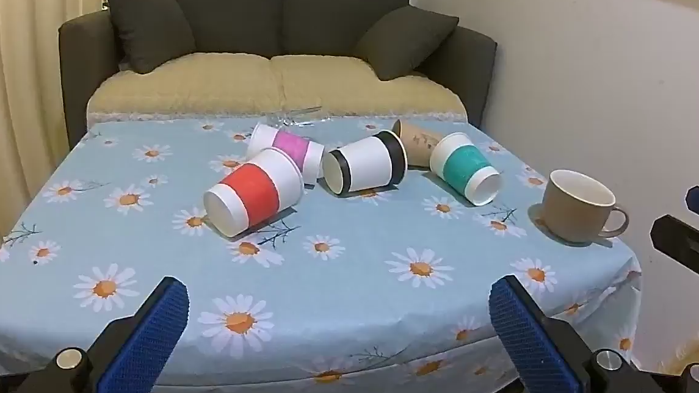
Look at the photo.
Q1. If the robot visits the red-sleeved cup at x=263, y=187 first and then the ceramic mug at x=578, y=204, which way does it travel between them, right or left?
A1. right

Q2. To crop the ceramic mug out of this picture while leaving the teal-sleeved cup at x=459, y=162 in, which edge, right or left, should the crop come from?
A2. right

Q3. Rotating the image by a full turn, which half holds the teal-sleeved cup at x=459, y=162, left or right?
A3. right

